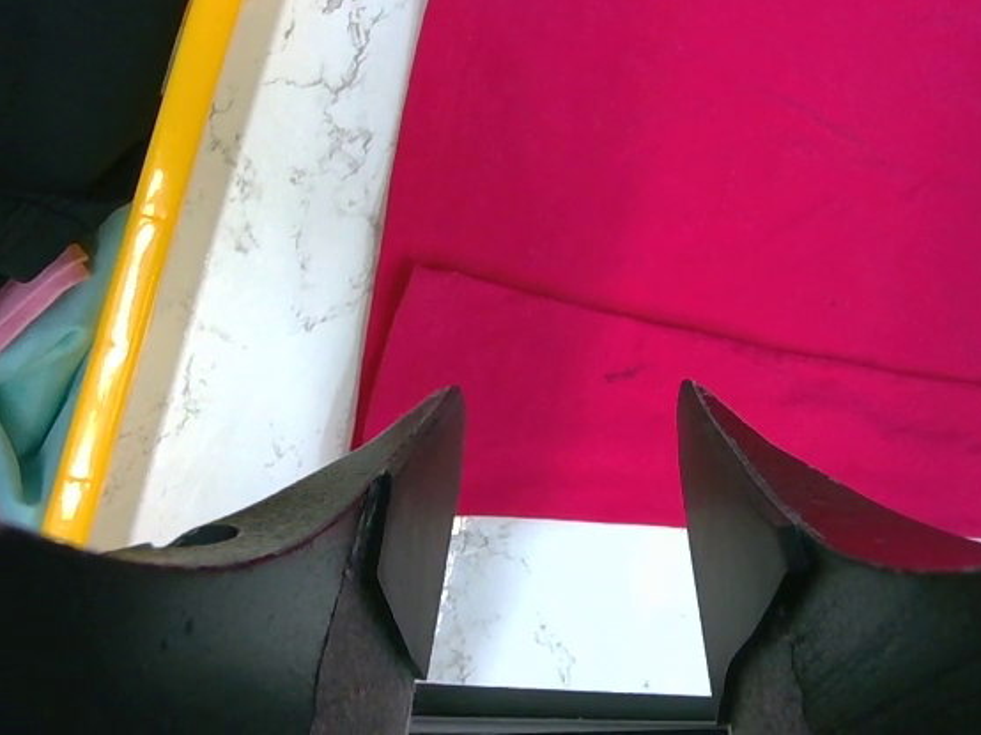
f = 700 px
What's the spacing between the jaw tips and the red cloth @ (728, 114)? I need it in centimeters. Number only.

23.7

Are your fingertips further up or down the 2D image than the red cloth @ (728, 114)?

down

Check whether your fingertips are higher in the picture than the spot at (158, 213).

no

